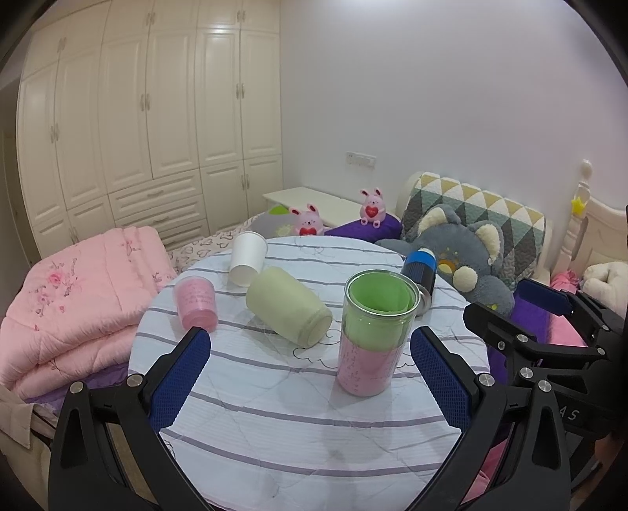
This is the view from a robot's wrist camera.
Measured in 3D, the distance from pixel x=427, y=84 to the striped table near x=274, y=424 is 1.414 metres.
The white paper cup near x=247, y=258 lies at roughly 0.404 metres from the camera.
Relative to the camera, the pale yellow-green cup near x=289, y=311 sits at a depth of 0.291 metres.
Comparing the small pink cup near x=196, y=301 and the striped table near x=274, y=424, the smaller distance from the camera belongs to the striped table.
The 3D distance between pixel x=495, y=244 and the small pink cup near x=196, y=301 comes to 0.927 metres.
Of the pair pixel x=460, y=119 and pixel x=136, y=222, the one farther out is pixel x=136, y=222.
